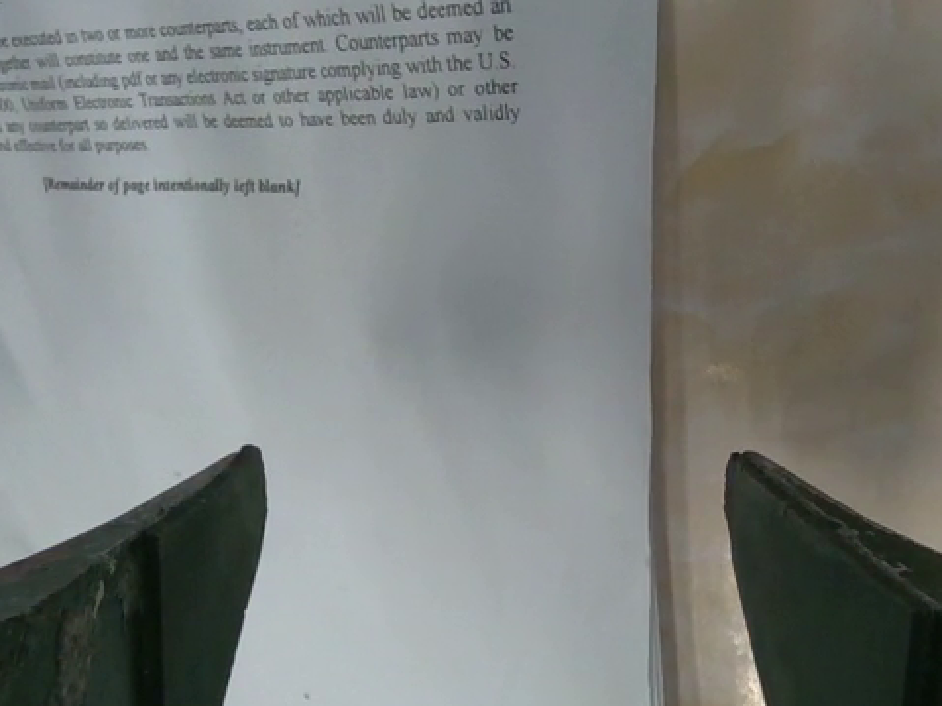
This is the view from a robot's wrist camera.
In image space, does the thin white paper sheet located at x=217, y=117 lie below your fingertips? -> no
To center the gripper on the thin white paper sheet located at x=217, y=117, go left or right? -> left
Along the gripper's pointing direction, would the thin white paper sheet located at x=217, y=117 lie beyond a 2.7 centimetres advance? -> yes
